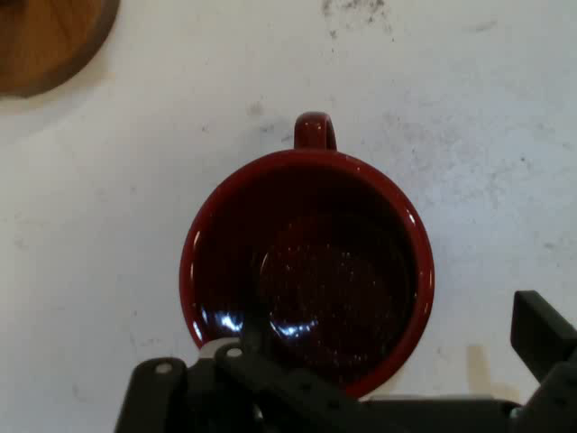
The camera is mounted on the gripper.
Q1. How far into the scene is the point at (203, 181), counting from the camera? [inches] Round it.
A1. 13 inches

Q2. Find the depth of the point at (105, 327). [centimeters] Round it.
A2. 32 centimeters

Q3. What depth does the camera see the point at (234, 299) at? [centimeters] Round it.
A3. 25 centimeters

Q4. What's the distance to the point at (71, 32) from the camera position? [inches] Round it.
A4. 13 inches

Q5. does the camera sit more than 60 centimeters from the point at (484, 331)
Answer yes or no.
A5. No

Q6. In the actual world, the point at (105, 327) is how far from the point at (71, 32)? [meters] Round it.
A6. 0.18 meters

